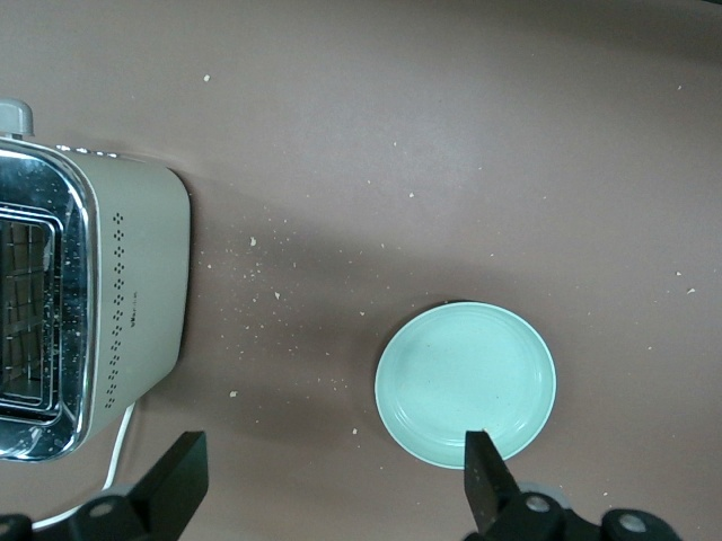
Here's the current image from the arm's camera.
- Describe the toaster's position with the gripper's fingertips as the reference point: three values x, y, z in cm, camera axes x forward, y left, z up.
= (15.1, 18.4, 10.1)
